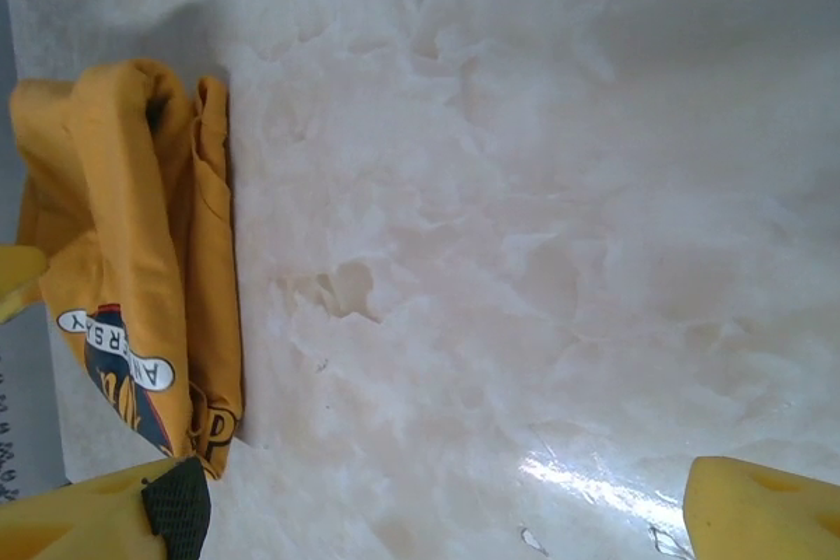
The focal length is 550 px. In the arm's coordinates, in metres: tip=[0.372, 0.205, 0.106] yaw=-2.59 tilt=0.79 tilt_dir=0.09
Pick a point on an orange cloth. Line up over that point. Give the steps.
Orange cloth: at (126, 202)
Where the gripper would land: (657, 366)
Gap right in the image ≈ -0.242 m
Gap up in the image ≈ 0.051 m
Image right, in the arm's axes = (cos(yaw), sin(yaw)) = (cos(-2.59), sin(-2.59)) = (-0.852, -0.524)
Image up, in the arm's axes = (-sin(yaw), cos(yaw)) = (0.524, -0.852)
Move = gap right × image right + gap up × image up = -0.242 × (-0.852, -0.524) + 0.051 × (0.524, -0.852) = (0.233, 0.083) m
Goal = tip + move = (0.372, 0.205) + (0.233, 0.083) = (0.605, 0.288) m
Length of the move = √(0.233² + 0.083²) = 0.247 m
Lined up to begin with (within 0.02 m)? 0.247 ≥ 0.02, so no
